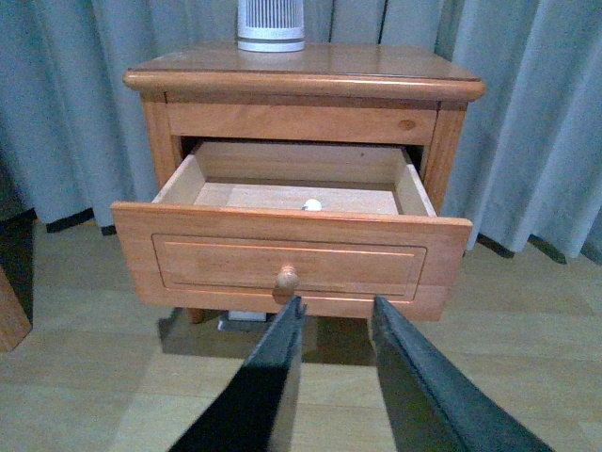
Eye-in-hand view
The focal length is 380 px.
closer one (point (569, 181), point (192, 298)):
point (192, 298)
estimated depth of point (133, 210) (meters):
0.386
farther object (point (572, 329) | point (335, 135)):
point (572, 329)
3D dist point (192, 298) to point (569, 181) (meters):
0.907
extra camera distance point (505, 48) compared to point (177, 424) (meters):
0.143
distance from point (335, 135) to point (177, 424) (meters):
0.514
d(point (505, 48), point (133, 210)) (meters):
0.765
